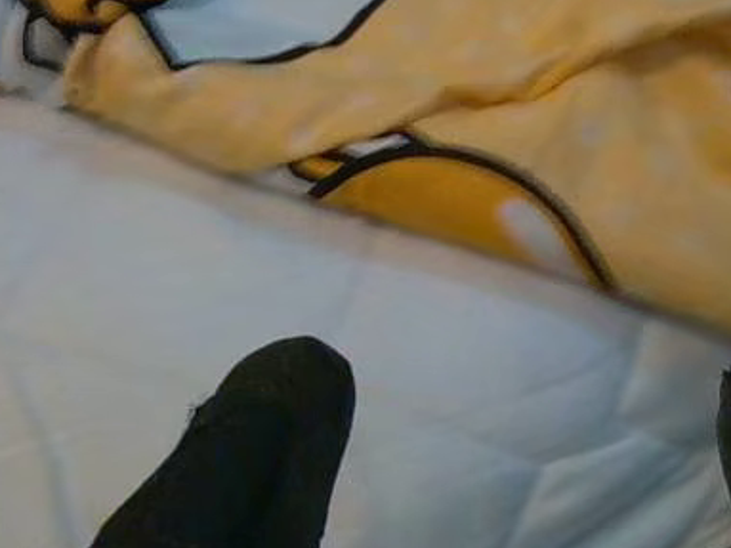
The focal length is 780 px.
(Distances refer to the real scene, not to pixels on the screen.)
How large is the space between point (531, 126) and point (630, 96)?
3.9 cm

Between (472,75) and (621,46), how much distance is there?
0.182 ft

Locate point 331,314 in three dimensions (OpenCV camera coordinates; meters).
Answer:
(-0.012, 0.015, 0.289)

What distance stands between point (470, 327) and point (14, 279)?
17.1 cm

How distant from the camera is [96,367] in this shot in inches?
11.36

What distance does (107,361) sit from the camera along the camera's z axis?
0.949 ft

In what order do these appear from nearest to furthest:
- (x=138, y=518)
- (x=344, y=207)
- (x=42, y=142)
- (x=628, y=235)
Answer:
(x=138, y=518)
(x=628, y=235)
(x=344, y=207)
(x=42, y=142)

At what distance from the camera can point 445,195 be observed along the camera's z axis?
282mm

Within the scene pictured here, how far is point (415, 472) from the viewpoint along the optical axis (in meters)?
0.272

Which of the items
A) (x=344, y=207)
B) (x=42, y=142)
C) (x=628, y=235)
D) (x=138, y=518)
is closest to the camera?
(x=138, y=518)

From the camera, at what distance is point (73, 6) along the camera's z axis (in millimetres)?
316

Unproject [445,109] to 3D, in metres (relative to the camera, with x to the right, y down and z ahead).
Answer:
(0.030, -0.060, 0.291)

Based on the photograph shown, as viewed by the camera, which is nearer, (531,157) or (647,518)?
(531,157)

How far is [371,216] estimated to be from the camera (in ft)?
1.002

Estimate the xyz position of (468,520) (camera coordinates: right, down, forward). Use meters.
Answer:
(0.037, 0.089, 0.277)

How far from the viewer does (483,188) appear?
27.8 cm

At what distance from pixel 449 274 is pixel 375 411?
0.191ft

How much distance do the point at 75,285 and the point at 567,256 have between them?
18.2 cm

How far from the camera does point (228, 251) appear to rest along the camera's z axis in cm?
30.5

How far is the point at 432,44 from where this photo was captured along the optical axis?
31.5 centimetres

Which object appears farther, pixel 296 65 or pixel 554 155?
pixel 296 65

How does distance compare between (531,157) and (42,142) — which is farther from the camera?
(42,142)

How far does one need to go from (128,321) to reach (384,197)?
0.337 ft
